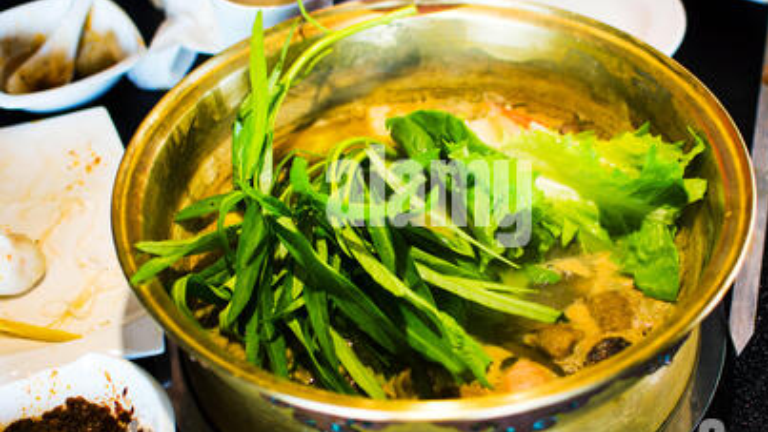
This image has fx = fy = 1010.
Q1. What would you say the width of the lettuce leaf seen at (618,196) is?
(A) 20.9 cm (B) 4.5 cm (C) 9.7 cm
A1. (C) 9.7 cm

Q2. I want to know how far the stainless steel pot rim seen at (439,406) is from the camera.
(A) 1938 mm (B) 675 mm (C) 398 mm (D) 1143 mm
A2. (C) 398 mm

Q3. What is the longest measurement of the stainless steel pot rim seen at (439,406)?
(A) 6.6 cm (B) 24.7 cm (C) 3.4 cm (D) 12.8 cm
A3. (B) 24.7 cm

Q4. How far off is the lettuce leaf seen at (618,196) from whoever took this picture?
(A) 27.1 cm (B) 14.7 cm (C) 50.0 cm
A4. (C) 50.0 cm

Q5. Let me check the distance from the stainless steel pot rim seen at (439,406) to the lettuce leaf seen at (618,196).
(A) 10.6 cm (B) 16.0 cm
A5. (B) 16.0 cm

